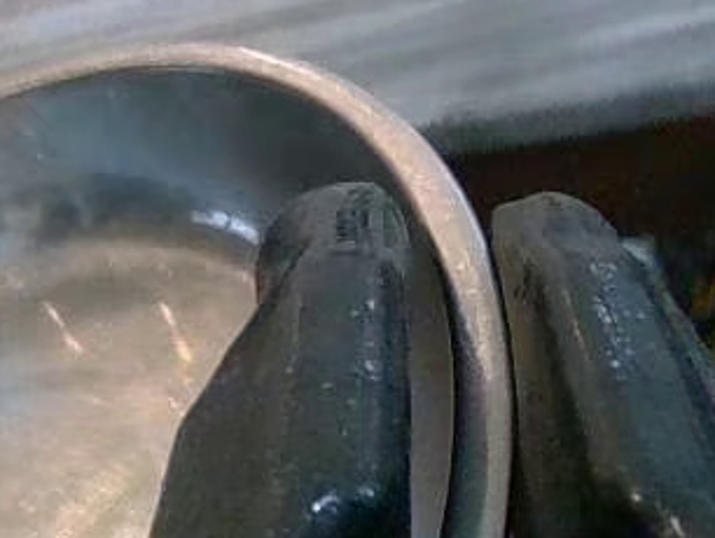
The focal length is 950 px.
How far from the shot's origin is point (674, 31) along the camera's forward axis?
1.380ft

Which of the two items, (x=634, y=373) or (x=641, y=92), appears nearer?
(x=634, y=373)

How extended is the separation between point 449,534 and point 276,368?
0.021 m

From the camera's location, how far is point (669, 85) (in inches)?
14.79

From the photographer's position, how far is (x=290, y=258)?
87 mm

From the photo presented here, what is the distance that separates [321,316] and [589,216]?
0.118 feet

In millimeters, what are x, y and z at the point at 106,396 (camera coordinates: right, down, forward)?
(-44, 22, 168)

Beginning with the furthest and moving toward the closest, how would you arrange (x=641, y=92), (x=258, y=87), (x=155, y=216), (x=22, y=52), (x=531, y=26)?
1. (x=22, y=52)
2. (x=531, y=26)
3. (x=641, y=92)
4. (x=155, y=216)
5. (x=258, y=87)

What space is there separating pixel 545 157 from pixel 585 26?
0.301 ft

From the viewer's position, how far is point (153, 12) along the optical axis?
57.6 cm

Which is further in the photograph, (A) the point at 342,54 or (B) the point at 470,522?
(A) the point at 342,54

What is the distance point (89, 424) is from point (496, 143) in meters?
0.249

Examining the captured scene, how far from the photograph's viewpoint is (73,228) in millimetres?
186

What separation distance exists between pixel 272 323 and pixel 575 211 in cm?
3.7

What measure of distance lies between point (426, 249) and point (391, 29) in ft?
1.301

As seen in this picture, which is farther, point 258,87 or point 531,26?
point 531,26

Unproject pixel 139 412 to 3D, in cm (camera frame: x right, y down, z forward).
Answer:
(-3.7, 2.4, 16.3)

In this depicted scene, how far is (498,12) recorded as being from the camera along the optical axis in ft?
1.563

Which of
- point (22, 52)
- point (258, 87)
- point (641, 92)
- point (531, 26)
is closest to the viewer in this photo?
point (258, 87)

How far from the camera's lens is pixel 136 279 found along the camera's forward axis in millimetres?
178

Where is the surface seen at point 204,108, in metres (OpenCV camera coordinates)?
(-0.026, -0.028, 0.162)

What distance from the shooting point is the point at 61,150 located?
182mm

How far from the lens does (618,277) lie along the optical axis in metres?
0.078
